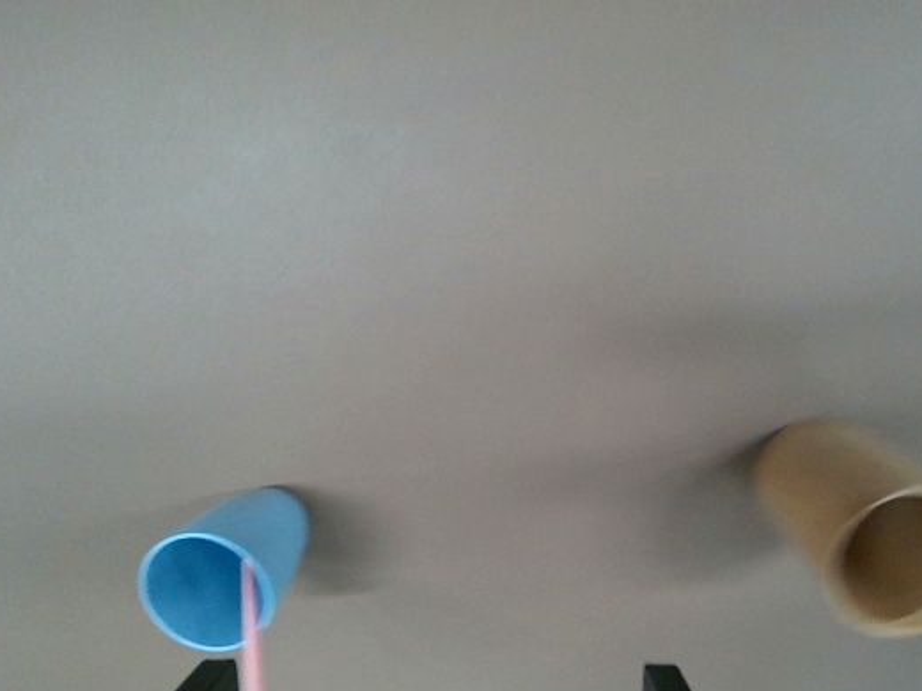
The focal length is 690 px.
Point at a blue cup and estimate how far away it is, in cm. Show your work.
Position in the image: (192, 571)
Edges: (156, 623), (307, 522)
Apparent size = sqrt((307 - 156)**2 + (623 - 522)**2) = 182 px
True size ~ 10.9 cm
Depth = focal length * true size / apparent size = 690 * 10.9 / 182 = 41.3 cm
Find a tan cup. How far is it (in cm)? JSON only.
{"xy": [901, 544], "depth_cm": 40.1}
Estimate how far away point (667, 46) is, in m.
0.384
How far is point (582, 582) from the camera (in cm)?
48.8
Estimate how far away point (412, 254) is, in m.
0.430
